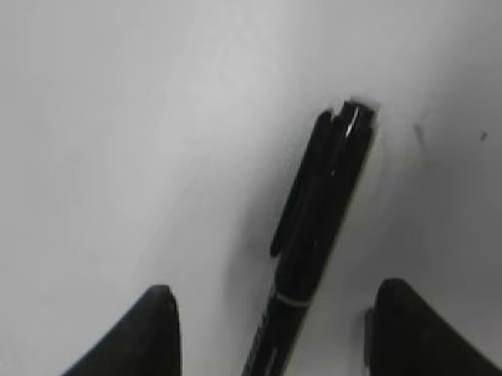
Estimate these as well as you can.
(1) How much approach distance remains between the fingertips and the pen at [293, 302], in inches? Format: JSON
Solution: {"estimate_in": 0.6}
